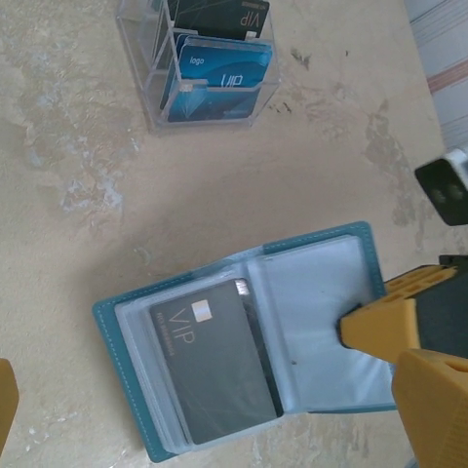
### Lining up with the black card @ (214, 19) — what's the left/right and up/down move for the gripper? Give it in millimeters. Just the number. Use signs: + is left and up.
[-10, 90]

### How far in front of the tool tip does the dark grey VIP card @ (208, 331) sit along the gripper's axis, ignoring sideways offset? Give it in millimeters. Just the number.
90

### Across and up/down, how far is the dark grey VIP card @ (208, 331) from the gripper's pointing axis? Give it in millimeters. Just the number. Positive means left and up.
[-4, -65]

